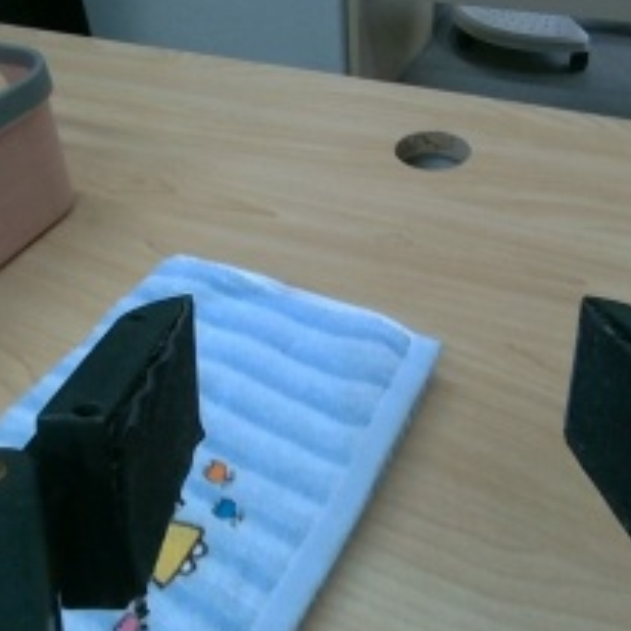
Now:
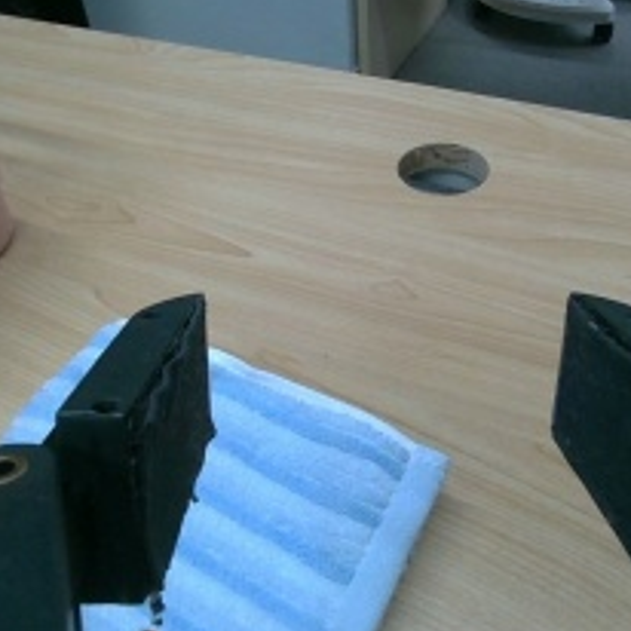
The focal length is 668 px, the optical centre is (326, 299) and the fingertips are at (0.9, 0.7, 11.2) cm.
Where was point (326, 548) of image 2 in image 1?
[349, 404]
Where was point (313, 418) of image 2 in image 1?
[336, 319]
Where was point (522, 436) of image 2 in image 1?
[497, 338]
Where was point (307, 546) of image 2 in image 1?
[334, 406]
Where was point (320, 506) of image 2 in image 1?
[343, 378]
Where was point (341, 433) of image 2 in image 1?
[358, 326]
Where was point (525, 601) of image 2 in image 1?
[500, 445]
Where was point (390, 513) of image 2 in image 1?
[397, 379]
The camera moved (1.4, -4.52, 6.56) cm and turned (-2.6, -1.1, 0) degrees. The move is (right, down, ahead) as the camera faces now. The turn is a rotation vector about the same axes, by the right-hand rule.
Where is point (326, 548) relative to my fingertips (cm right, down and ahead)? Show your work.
In image 1: (349, 404)
Lens distortion: small
With the camera's turn undone = (349, 404) rotated by (2.6, 1.1, 0) degrees = (362, 373)
Parallax in y = 373 - 548 = -175 px
Pixels from centre = 373 - 299 = 74 px
Depth = (focal length * move down - pixels from centre * move ahead) / parallax = (668 * (-4.52) - 74 * 6.56) / (-175) = (-3019.36 - 485.44) / (-175) = -3504.8 / (-175) = 20.0 cm
Right of the camera = (x - centre x) * depth / focal length = (326 - 326) * 20.0 / 668 = 0.0 cm
Down from the camera = (y - centre y) * depth / focal length = (548 - 299) * 20.0 / 668 = 7.5 cm
Offset = (right, down, depth) - fingertips = (0.0, 7.5, 20.0) - (0.9, 0.7, 11.2) = (-0.9, 6.8, 8.8) cm
Between the fingers? no
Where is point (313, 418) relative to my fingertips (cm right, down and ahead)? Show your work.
In image 1: (336, 319)
Lens distortion: small
With the camera's turn undone = (336, 319) rotated by (2.6, 1.1, 0) degrees = (349, 289)
Parallax in y = 289 - 418 = -129 px
Pixels from centre = 289 - 299 = -10 px
Depth = (focal length * move down - pixels from centre * move ahead) / parallax = (668 * (-4.52) - (-10) * 6.56) / (-129) = (-3019.36 - (-65.6)) / (-129) = -2953.76 / (-129) = 22.9 cm
Right of the camera = (x - centre x) * depth / focal length = (313 - 326) * 22.9 / 668 = -0.4 cm
Down from the camera = (y - centre y) * depth / focal length = (418 - 299) * 22.9 / 668 = 4.1 cm
Offset = (right, down, depth) - fingertips = (-0.4, 4.1, 22.9) - (0.9, 0.7, 11.2) = (-1.3, 3.4, 11.7) cm
Between the fingers? no
